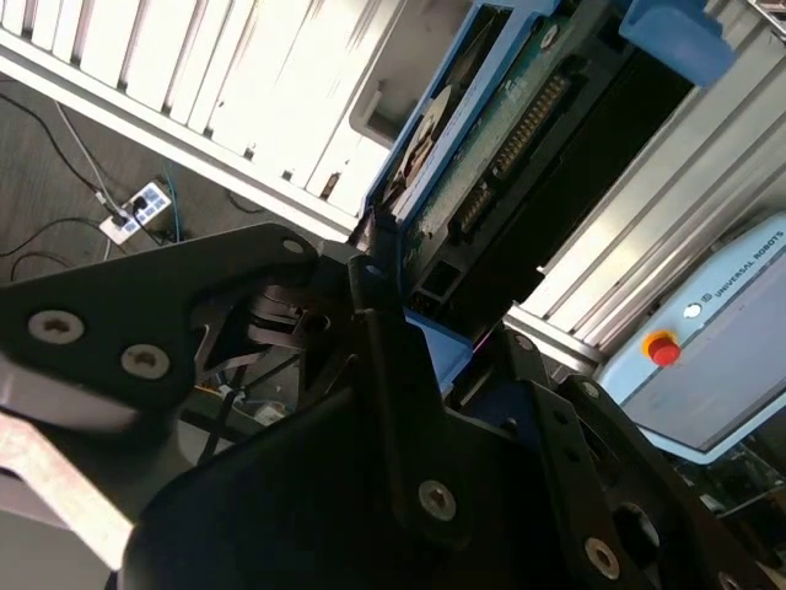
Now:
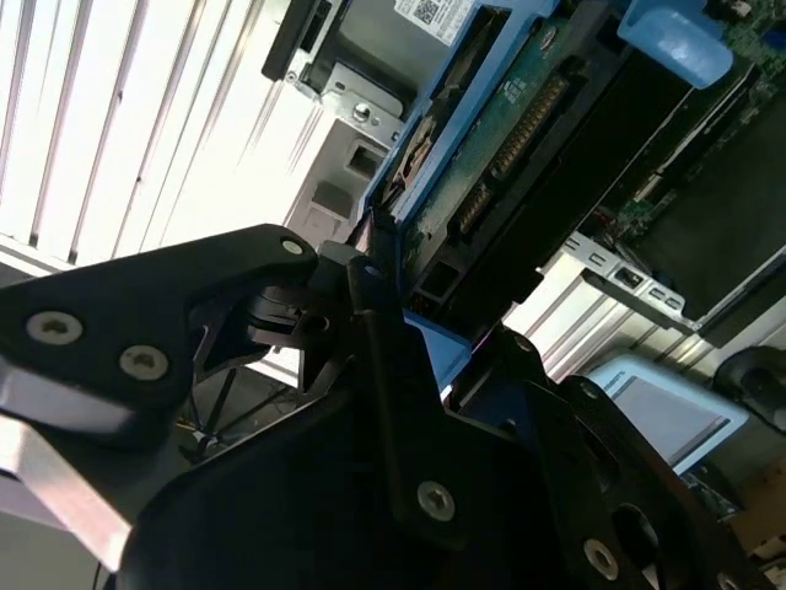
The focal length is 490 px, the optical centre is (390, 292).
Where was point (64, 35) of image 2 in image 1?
out of view
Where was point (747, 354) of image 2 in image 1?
out of view
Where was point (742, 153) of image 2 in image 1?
out of view
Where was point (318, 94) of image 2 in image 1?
out of view
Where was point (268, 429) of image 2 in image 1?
on the gripper
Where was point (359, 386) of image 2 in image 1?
on the gripper
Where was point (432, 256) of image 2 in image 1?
moved
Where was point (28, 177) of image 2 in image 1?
out of view
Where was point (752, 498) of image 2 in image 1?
out of view
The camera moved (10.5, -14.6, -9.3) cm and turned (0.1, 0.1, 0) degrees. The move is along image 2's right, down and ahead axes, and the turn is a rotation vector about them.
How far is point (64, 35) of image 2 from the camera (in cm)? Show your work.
Match in image 1: out of view, so can't triangulate
Estimated depth: about 40.5 cm
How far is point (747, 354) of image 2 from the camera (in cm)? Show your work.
Match in image 1: out of view, so can't triangulate
Estimated depth: about 57.2 cm
